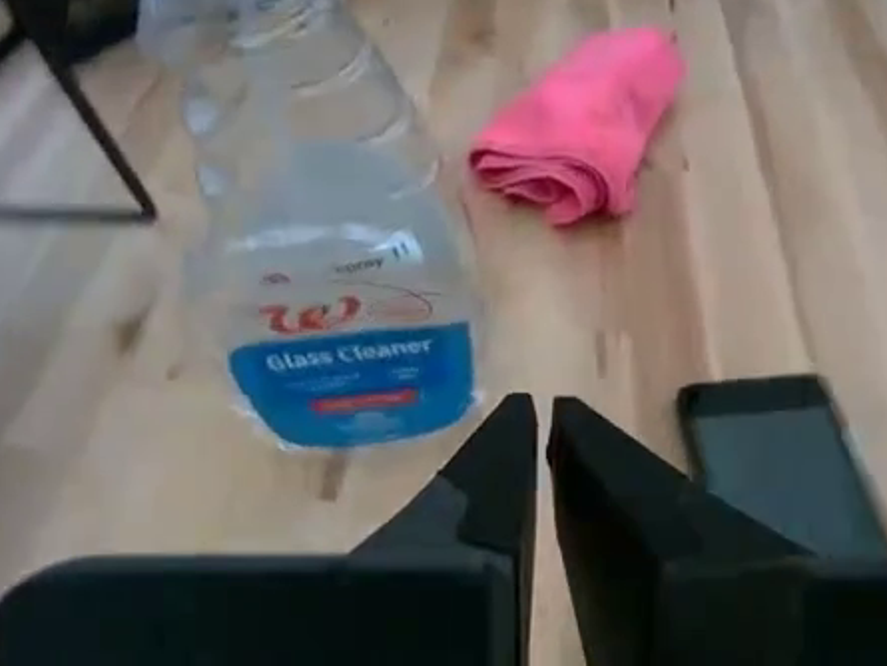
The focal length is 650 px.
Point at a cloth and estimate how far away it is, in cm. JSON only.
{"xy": [581, 118], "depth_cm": 39.6}
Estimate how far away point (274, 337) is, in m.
0.243
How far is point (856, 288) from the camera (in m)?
0.368
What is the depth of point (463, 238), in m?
0.249
